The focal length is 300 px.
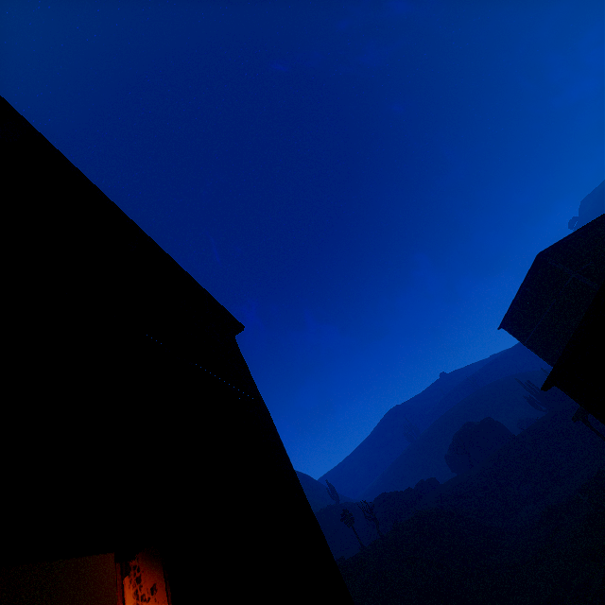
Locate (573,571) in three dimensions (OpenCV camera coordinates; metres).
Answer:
(12.63, 12.54, 14.10)

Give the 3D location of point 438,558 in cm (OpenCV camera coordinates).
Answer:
(952, 1795, 2123)

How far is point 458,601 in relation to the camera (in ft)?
58.1

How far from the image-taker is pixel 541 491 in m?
30.0

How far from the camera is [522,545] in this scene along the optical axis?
815 inches

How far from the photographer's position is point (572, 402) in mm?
36500

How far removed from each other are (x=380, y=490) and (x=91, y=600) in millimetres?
88207

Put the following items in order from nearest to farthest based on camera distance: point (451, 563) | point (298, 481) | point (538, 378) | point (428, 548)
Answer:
point (298, 481) < point (451, 563) < point (428, 548) < point (538, 378)

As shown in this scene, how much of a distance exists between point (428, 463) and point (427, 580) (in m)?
56.2

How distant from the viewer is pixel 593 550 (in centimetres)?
1381

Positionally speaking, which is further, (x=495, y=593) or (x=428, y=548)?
(x=428, y=548)

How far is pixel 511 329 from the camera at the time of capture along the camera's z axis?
24.2 meters

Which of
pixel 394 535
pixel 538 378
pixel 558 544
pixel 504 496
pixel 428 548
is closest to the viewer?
pixel 558 544

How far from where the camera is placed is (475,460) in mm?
45219

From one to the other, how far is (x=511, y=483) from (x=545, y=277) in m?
26.1

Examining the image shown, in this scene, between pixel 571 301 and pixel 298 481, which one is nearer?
pixel 298 481

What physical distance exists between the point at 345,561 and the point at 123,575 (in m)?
31.2

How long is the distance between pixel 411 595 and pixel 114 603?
20.9m

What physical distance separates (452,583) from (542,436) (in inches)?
961

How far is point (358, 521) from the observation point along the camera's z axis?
4659 cm

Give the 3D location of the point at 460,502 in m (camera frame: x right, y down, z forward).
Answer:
(17.81, 22.49, 34.03)

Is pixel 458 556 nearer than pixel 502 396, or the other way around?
pixel 458 556

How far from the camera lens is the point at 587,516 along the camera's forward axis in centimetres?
1805
